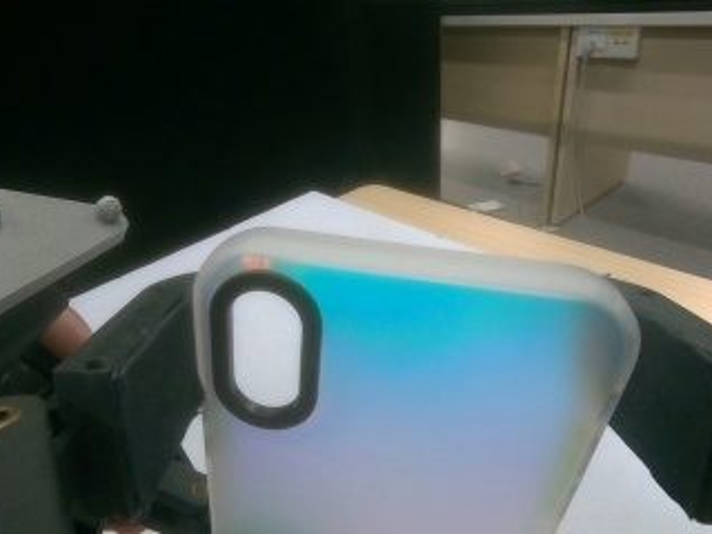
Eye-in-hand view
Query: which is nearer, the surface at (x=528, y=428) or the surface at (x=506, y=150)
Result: The surface at (x=528, y=428).
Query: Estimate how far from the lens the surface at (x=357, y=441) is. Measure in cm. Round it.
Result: Approximately 8 centimetres.
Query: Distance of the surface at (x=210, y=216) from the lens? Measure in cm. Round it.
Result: Approximately 130 centimetres.
